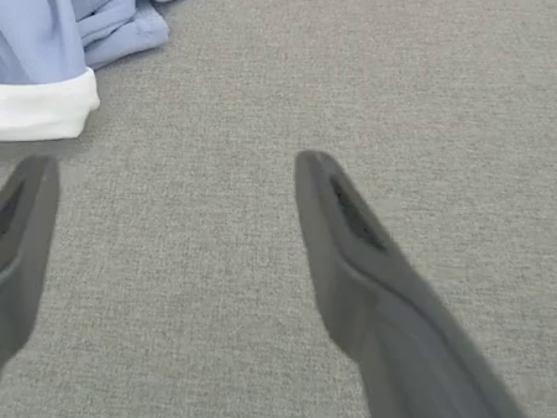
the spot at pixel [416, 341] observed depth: 75 millimetres
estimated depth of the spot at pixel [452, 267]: 257 millimetres
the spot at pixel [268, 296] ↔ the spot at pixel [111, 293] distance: 63 millimetres
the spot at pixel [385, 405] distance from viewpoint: 76 millimetres
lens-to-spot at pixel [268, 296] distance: 246 millimetres
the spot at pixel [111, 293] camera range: 244 millimetres
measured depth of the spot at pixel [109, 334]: 234 millimetres
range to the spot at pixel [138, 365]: 228 millimetres
